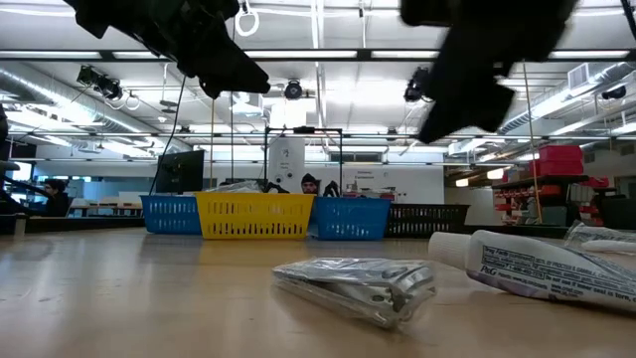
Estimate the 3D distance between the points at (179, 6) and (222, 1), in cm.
11.1
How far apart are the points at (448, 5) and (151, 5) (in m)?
0.241
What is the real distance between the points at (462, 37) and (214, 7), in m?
0.306
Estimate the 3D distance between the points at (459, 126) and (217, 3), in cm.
30.8
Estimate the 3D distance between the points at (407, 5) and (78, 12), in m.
0.348
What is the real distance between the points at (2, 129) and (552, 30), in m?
0.575
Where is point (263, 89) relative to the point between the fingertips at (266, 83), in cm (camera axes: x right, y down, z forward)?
-0.5, 0.5, 1.2
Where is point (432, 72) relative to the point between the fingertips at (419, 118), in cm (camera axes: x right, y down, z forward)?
0.0, -2.1, -2.1
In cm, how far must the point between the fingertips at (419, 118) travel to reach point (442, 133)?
3.1
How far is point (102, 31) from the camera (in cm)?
38.0
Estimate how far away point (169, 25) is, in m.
0.278
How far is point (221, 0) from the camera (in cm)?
37.0
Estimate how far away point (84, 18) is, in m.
0.351
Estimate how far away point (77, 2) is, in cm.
37.3
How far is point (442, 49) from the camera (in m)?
0.172
